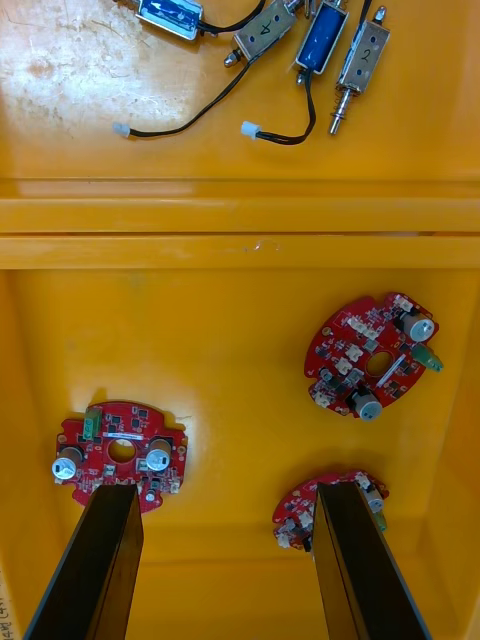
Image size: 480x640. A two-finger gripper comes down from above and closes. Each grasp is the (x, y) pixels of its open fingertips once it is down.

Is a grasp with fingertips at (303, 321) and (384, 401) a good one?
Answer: Yes

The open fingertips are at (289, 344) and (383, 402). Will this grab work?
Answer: Yes

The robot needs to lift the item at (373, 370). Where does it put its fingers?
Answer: [[294, 344], [389, 411]]

